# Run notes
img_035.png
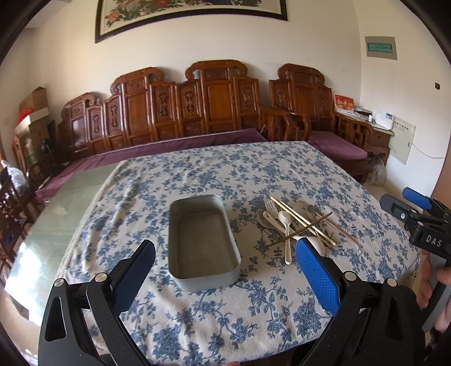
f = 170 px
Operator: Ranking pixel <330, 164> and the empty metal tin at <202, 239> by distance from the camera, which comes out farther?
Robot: Pixel <330, 164>.
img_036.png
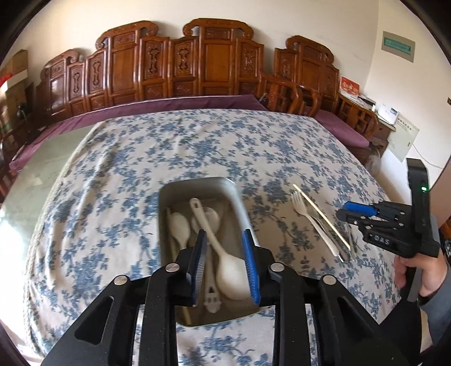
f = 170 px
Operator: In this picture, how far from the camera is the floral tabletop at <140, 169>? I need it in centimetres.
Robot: 35.9 centimetres.
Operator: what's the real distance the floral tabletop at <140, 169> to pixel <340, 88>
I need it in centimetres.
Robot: 183.8 centimetres.
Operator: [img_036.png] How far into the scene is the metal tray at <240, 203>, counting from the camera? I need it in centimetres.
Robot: 25.4 centimetres.
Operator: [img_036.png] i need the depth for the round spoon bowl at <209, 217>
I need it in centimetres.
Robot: 27.7 centimetres.
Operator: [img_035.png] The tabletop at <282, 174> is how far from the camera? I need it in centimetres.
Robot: 57.8 centimetres.
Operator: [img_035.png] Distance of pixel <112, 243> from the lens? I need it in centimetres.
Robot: 35.3 centimetres.
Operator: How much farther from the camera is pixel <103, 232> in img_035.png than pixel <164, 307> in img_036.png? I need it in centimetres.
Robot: 32.8 centimetres.
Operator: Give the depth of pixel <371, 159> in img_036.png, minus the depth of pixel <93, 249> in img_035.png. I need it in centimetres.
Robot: 95.5 centimetres.
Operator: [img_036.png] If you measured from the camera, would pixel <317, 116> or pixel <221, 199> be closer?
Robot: Pixel <221, 199>.
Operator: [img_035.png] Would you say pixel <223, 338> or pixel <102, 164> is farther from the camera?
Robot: Pixel <102, 164>.
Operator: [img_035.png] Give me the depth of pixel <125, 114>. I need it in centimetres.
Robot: 123.2 centimetres.
